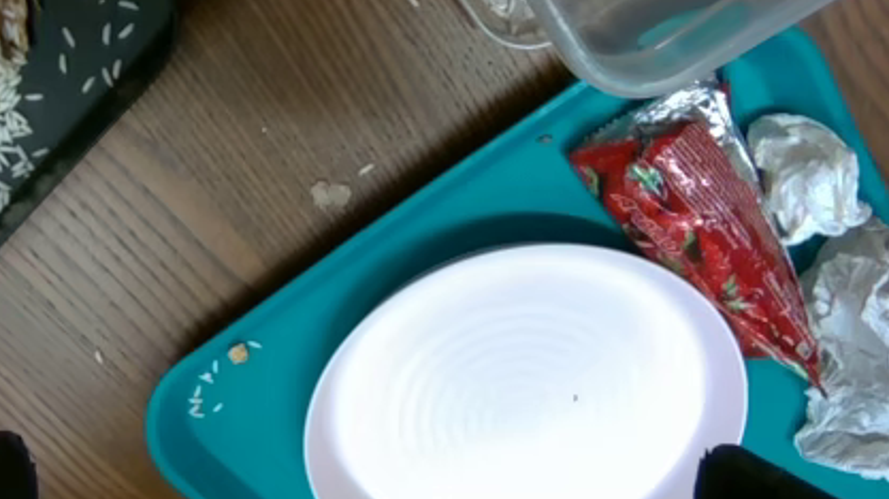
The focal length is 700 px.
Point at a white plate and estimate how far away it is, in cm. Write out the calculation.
Location: (531, 393)
Edge pixels: (308, 421), (742, 421)
Apparent size = 742 - 308 = 434 px
Actual size ≈ 18.5 cm
Depth = focal length · actual size / apparent size = 700 · 18.5 / 434 = 29.8 cm
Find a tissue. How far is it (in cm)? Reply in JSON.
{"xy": [887, 299], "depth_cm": 25.0}
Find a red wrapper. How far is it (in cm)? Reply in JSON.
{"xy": [659, 173], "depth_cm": 23.9}
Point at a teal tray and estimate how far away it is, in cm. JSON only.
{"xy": [508, 199], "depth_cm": 26.8}
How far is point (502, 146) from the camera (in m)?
0.249
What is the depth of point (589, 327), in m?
0.286
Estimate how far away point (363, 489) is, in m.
0.312
